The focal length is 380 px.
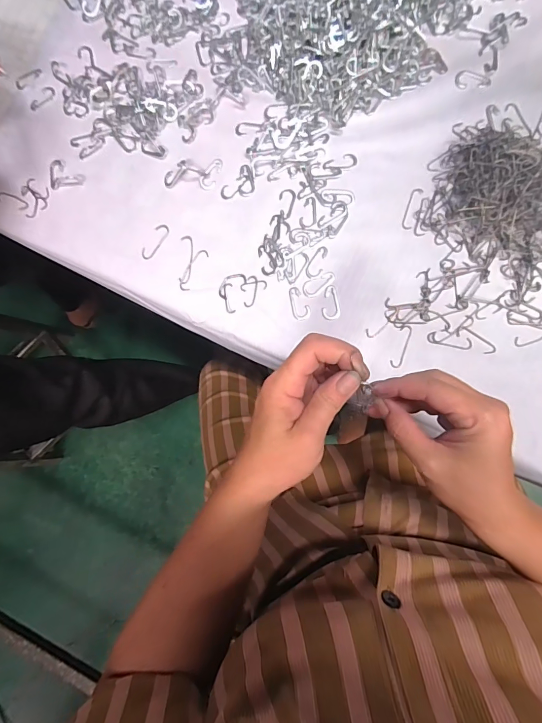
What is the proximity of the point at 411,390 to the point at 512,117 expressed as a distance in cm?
34.9

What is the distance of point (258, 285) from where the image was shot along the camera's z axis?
419mm

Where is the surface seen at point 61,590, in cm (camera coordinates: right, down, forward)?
(-64.6, 70.7, 119.9)

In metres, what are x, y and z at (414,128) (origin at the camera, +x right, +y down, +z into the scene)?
(0.156, -0.253, 0.416)

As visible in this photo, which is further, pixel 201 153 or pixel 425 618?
pixel 201 153

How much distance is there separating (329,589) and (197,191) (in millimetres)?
412

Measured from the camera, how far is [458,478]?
24.7 cm

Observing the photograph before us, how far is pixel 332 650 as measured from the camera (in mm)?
218

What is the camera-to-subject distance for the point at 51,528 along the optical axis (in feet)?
4.038

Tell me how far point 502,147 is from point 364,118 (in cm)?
14.6

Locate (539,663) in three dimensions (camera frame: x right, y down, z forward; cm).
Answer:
(13.7, 15.4, 19.6)

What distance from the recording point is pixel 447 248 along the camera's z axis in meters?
0.397

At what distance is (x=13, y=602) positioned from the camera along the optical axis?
1.220 meters

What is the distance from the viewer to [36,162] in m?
0.467

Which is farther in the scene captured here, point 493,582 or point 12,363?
point 12,363

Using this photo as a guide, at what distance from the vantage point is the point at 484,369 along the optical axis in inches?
14.96

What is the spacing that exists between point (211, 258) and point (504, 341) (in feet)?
1.039

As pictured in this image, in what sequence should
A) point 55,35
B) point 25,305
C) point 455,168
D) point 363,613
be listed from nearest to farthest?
point 363,613
point 455,168
point 55,35
point 25,305

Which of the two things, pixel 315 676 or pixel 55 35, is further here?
pixel 55 35

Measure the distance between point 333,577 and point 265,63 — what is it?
52.3 cm

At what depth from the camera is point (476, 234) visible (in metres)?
0.391

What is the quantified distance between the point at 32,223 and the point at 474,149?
49.6 centimetres

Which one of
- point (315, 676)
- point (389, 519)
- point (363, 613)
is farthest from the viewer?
point (389, 519)
